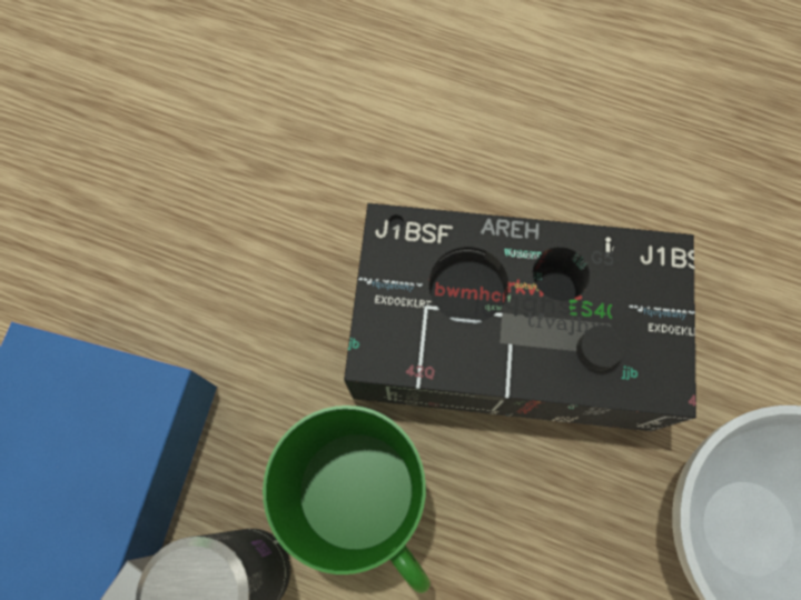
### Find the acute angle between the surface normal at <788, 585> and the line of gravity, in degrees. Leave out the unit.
45

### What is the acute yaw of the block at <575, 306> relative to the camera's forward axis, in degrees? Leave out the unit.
83

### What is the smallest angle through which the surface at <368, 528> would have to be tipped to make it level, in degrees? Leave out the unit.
0

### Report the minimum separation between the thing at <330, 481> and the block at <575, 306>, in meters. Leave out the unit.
0.017

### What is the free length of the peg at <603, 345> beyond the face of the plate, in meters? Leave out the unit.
0.014

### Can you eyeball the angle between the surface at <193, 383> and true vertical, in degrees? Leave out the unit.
0

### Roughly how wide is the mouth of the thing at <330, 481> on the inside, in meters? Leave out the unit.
0.084

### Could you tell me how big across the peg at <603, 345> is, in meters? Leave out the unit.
0.025

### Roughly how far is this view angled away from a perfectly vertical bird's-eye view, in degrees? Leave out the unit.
17

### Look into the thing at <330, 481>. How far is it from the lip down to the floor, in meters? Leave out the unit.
0.094

